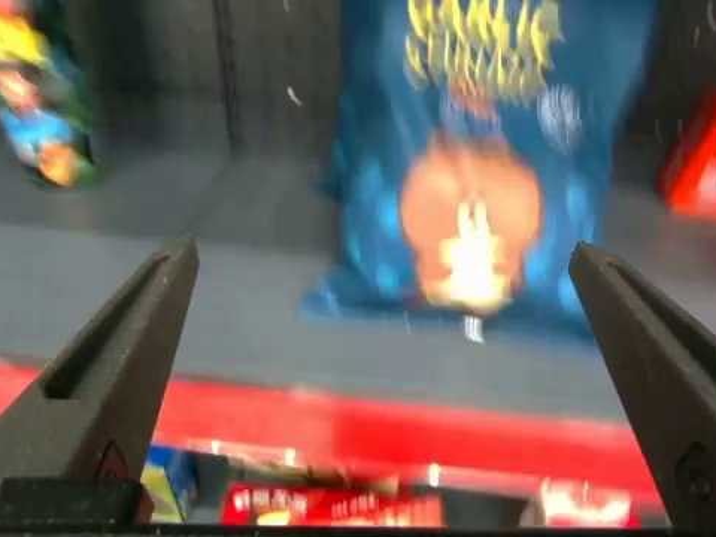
(1) How much distance separates the camera from the point at column 673, row 63?
Solution: I'd estimate 18.5 inches.
(2) How far is the point at column 433, row 382 from where the picture was taken?
Solution: That's 11.7 inches.
(3) Estimate, in the real 3D scene, the distance from the point at column 433, row 382 to the point at column 682, row 413.
Solution: approx 8.7 inches
(4) depth from camera for the point at column 682, row 413
Solution: The camera is 3.2 inches from the point at column 682, row 413.
